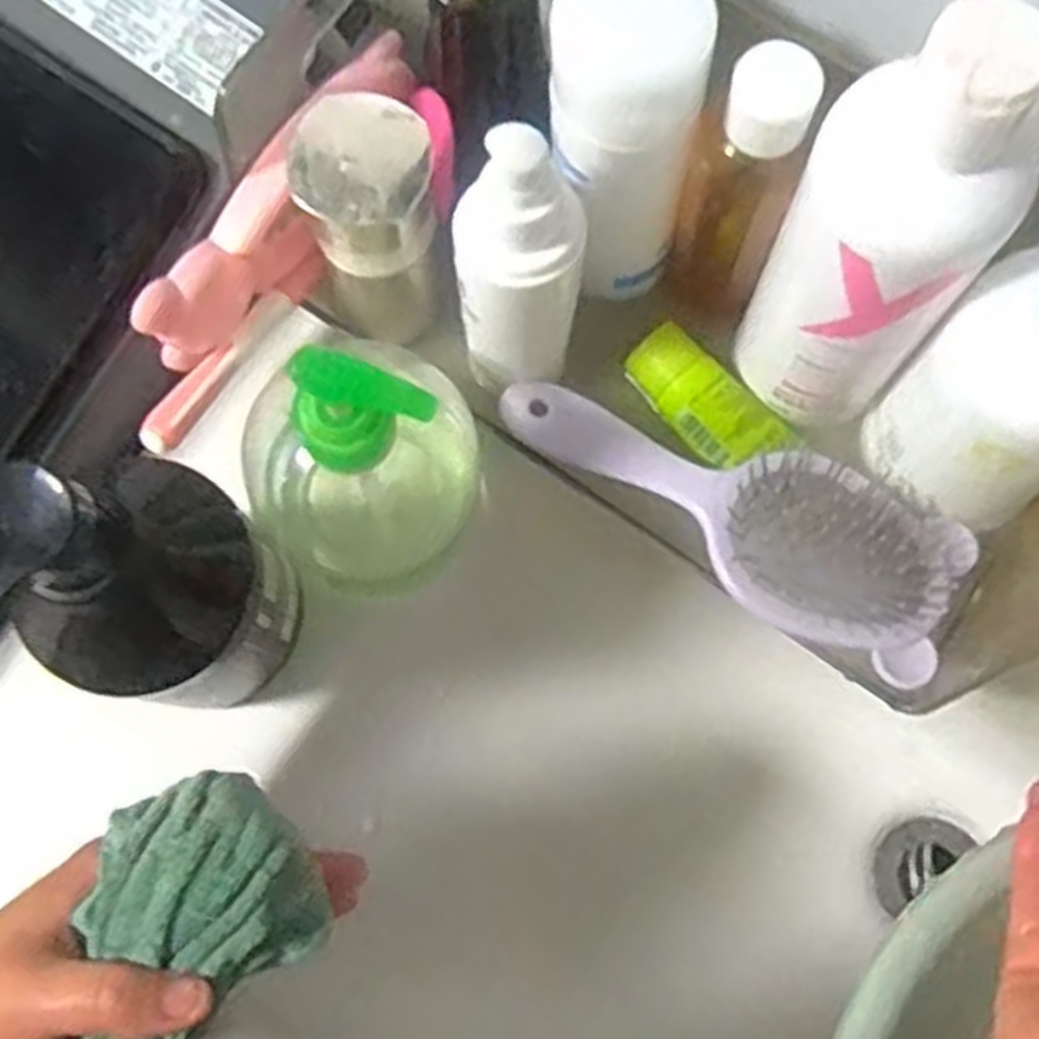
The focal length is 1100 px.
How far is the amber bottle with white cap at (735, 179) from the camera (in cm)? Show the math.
Edge pixels: (785, 39), (700, 315)
Actual span parallel to the image plane ≈ 10.3 cm
Span in pixels = √((785 - 700)² + (315 - 39)²) = 289 px
Distance from the camera = focal length × actual span / span in pixels = 1100 × 10.3 / 289 = 39.2 cm
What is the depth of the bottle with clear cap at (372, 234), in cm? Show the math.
Edge pixels: (354, 92), (374, 339)
Actual span parallel to the image plane ≈ 9.2 cm
Span in pixels = √((374 - 354)² + (339 - 92)²) = 248 px
Distance from the camera = focal length × actual span / span in pixels = 1100 × 9.2 / 248 = 40.8 cm
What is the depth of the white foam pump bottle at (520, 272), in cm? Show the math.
Edge pixels: (518, 122), (518, 382)
Actual span parallel to the image plane ≈ 8.9 cm
Span in pixels = 382 - 122 = 260 px
Distance from the camera = focal length × actual span / span in pixels = 1100 × 8.9 / 260 = 37.7 cm
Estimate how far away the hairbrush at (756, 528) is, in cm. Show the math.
Edge pixels: (501, 393), (946, 613)
Actual span parallel to the image plane ≈ 18.5 cm
Span in pixels = √((946 - 501)² + (613 - 393)²) = 496 px
Distance from the camera = focal length × actual span / span in pixels = 1100 × 18.5 / 496 = 41.0 cm
